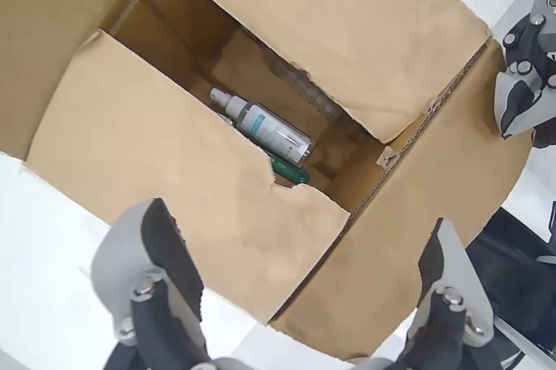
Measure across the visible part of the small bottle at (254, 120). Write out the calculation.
Real size ≈ 14.1 cm
Opposite edges: (210, 91), (307, 155)
Apparent size = √((307 - 210)² + (155 - 91)²) = 116 px
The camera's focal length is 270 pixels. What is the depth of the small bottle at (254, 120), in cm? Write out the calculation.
Depth = focal length × real size / apparent size = 270 × 14.1 / 116 = 32.8 cm
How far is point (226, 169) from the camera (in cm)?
19.4
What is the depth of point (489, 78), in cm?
20.7
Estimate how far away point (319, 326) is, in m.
0.236
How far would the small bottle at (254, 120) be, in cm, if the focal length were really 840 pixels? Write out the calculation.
Depth = focal length × real size / apparent size = 840 × 14.1 / 116 = 102.1 cm
